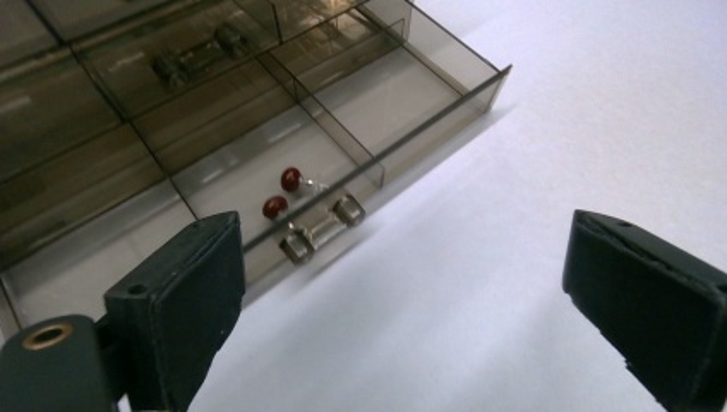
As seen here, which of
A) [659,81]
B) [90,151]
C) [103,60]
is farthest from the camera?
[659,81]

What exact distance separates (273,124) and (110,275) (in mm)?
98

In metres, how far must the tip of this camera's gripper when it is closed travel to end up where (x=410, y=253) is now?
0.048

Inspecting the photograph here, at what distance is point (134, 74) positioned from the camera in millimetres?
130

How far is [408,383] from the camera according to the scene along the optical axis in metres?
0.134

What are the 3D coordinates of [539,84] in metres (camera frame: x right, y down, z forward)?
(0.099, -0.068, 0.208)

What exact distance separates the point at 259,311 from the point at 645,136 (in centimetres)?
20.8

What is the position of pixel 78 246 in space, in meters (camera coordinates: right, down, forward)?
(-0.120, 0.017, 0.155)

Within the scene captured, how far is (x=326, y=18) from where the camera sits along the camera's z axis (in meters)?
0.171

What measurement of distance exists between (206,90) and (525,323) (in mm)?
165

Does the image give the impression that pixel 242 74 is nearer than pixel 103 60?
No

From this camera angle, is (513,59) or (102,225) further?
(513,59)

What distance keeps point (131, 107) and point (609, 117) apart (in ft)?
0.743

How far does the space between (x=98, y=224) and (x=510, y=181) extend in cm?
18.6

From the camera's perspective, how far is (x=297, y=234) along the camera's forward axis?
0.458ft

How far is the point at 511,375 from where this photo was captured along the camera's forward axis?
0.447ft

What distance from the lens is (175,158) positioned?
0.558ft

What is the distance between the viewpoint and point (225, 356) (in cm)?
13.7

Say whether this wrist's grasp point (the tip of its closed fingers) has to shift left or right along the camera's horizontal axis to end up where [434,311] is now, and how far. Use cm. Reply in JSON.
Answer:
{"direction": "right", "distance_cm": 1.8}

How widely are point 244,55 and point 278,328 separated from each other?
0.107 metres

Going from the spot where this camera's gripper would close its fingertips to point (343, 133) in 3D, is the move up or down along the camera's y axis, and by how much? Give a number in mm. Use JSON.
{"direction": "up", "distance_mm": 44}

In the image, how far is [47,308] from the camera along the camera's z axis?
0.469 feet

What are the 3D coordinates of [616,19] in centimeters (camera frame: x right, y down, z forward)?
(16.3, -12.1, 23.9)

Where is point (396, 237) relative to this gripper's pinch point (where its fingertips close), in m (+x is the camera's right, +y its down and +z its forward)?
(0.005, 0.006, 0.048)

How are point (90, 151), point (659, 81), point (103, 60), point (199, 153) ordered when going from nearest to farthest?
point (103, 60) < point (90, 151) < point (199, 153) < point (659, 81)

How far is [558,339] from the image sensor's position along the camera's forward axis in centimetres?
14.3

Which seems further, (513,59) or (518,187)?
(513,59)
